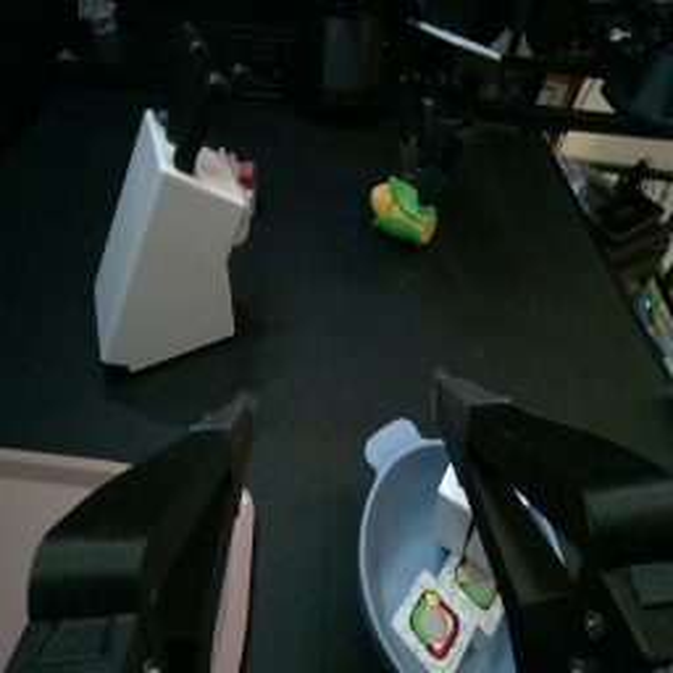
- how far away is point x=387, y=403 from the camera in this shot
- 36.0 cm
- From the camera, how far is the corn @ x=398, y=206?
- 46.0 cm
- how much further back is point x=500, y=224 compared to point x=479, y=290
- 6.8 cm
- the depth at point x=95, y=185?
- 49.0 cm
- Is the distance from the camera to point x=43, y=406 greater than the distance to point x=43, y=211? Return a boolean.
- false
